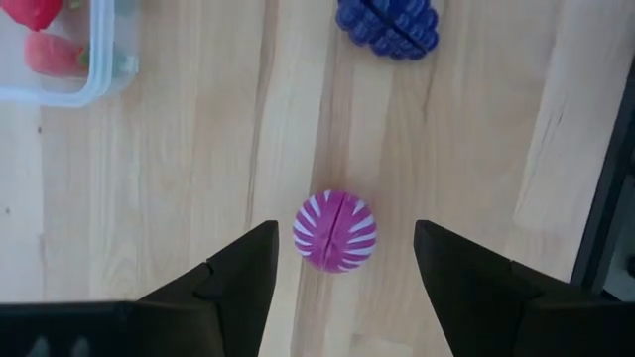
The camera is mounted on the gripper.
quick check: the surface at [448, 329] or the surface at [350, 146] closer to cam? Reply in plain English. Answer: Between the surface at [448, 329] and the surface at [350, 146], the lens is nearest to the surface at [448, 329].
camera to the surface at [261, 291] distance pls
Reply in plain English. Answer: The depth of the surface at [261, 291] is 8.6cm.
Does the gap between the lens and the surface at [248, 332] exceed 6cm? Answer yes or no. Answer: yes
Say the depth of the surface at [268, 240]. Reply in plain English. Answer: By my estimate, the surface at [268, 240] is 8.9cm from the camera.
For the log: distance between the surface at [133, 233] and the surface at [448, 329]? Reply in plain English. Answer: Taking depth into account, the surface at [133, 233] and the surface at [448, 329] are 26.4cm apart.
Is it the surface at [574, 270] or the surface at [133, 233] that's farther from the camera? Reply in plain English. Answer: Between the surface at [133, 233] and the surface at [574, 270], the one that lies farther from the camera is the surface at [133, 233].
